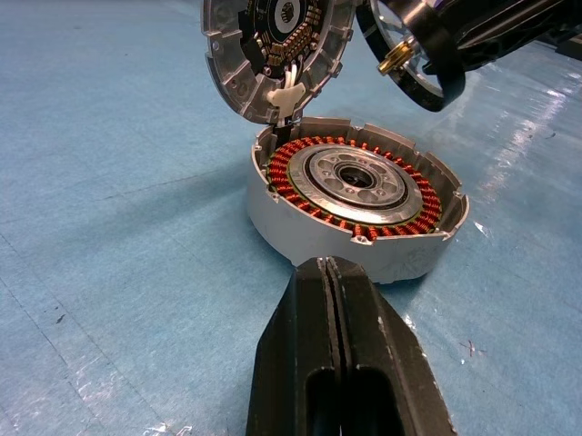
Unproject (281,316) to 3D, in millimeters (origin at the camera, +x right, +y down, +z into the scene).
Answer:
(-2, 19, 74)

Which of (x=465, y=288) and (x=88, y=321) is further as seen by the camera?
(x=465, y=288)

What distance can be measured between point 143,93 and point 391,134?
0.17m

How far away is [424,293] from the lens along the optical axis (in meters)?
0.15

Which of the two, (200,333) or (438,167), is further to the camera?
(438,167)

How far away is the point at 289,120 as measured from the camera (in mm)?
173

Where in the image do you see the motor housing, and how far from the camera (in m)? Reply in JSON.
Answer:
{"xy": [356, 194], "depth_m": 0.151}

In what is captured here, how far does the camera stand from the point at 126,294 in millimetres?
120

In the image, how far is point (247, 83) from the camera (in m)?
0.14

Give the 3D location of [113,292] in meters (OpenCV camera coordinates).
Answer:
(-0.059, 0.023, 0.120)

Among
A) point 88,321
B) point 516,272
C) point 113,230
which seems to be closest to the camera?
point 88,321

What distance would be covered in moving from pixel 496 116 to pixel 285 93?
0.957ft

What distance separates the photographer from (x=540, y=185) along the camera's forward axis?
0.844 ft

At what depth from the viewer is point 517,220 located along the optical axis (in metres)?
0.21

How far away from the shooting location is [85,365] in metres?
0.10

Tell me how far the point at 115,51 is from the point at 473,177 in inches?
11.55

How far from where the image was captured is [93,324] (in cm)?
11.0

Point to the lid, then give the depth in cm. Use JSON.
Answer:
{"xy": [274, 50], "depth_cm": 14.4}

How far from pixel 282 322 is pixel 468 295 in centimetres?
11.4
